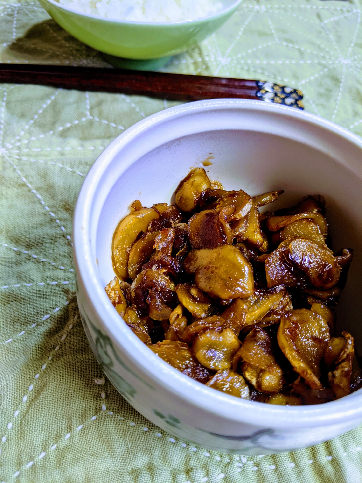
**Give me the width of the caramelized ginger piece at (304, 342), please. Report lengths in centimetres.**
1.8 centimetres

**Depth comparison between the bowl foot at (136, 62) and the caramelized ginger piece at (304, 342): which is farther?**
The bowl foot

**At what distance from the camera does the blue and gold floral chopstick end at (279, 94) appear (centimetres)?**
27.3 centimetres

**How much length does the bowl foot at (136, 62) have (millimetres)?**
37 millimetres

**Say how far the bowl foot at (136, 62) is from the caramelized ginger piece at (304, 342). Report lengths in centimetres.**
19.7 centimetres

